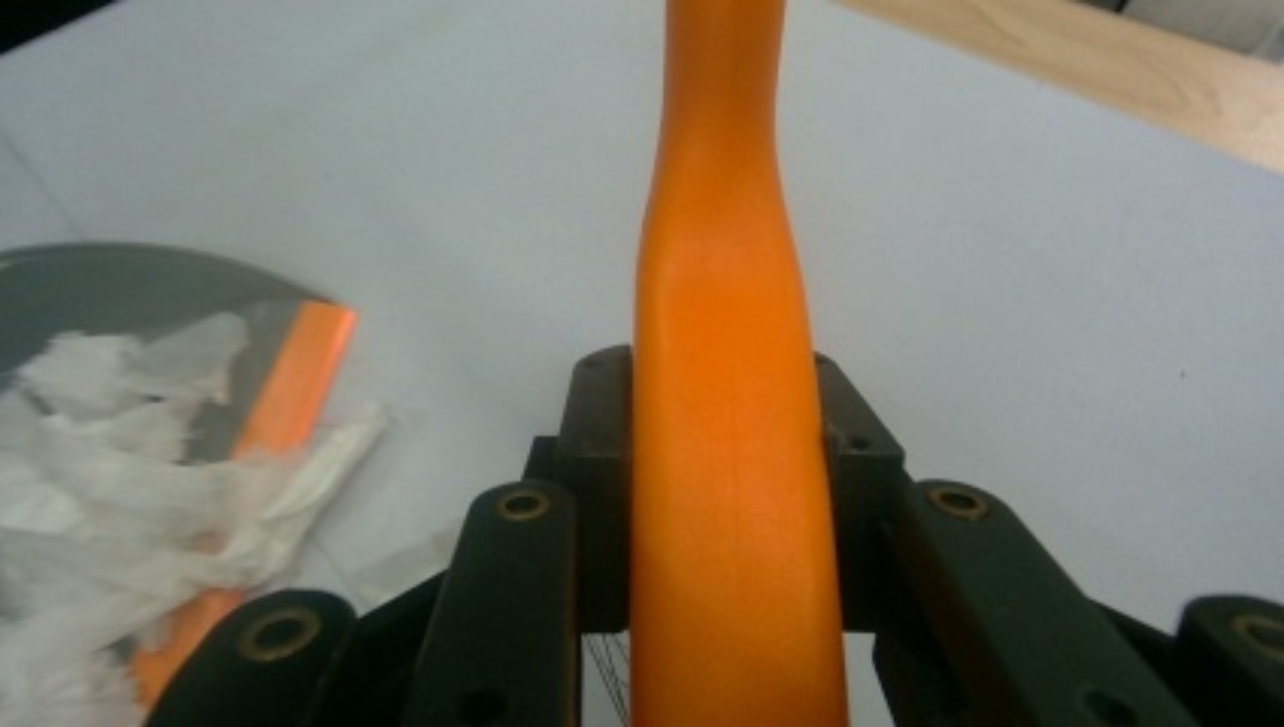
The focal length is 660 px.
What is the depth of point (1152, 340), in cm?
19.5
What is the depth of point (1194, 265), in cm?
20.8
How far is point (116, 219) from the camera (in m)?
0.253
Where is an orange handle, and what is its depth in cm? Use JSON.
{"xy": [737, 622], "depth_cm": 6.9}
